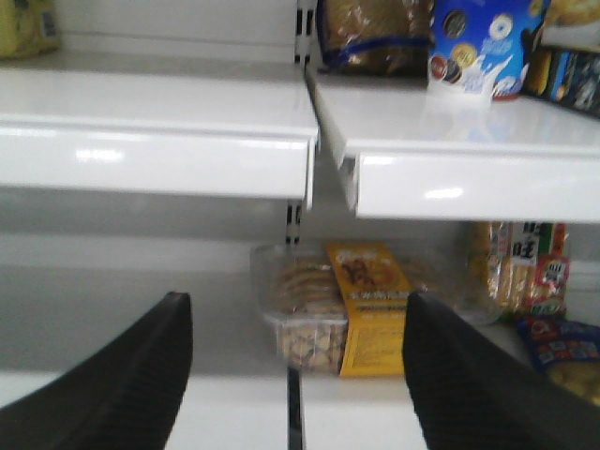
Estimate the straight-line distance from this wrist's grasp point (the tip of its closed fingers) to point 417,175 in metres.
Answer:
0.106

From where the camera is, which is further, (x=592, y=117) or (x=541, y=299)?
(x=541, y=299)

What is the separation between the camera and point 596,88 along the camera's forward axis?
28.3 centimetres

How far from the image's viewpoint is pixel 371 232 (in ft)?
2.076

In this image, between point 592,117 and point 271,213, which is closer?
point 592,117

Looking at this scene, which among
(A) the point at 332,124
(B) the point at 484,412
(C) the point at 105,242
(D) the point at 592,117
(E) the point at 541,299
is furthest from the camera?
(C) the point at 105,242

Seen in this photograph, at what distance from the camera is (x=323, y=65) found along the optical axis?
0.496 metres

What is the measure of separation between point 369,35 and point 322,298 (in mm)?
253

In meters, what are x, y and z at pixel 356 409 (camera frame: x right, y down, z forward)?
(0.054, 0.190, 0.440)

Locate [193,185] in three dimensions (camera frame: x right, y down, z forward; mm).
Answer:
(-50, -11, 221)

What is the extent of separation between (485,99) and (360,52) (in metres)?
0.143

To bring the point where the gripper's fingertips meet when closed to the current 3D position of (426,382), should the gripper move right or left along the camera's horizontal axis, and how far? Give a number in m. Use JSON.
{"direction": "right", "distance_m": 0.028}

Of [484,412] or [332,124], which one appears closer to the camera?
[484,412]

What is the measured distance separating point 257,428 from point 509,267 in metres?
0.348

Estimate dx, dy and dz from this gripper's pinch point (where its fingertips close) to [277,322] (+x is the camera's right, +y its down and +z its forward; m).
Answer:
(-0.020, 0.076, 0.311)

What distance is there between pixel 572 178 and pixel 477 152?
43mm

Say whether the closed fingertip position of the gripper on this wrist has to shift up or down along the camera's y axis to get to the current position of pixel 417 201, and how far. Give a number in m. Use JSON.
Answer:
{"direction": "up", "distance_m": 0.033}

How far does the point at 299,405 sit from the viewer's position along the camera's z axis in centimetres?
44.9

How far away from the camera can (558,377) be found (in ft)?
1.487

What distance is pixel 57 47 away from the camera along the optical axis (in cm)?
51.0

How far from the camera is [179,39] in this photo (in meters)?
0.532

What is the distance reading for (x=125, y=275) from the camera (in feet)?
2.084

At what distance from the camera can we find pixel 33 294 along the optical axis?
58.7 cm

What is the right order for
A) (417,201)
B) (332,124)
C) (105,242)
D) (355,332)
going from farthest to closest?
1. (105,242)
2. (355,332)
3. (332,124)
4. (417,201)

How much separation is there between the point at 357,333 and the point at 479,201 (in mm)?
255

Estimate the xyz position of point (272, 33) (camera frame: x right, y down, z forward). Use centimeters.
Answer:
(-3.1, -20.1, 53.3)

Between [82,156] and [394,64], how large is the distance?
0.311m
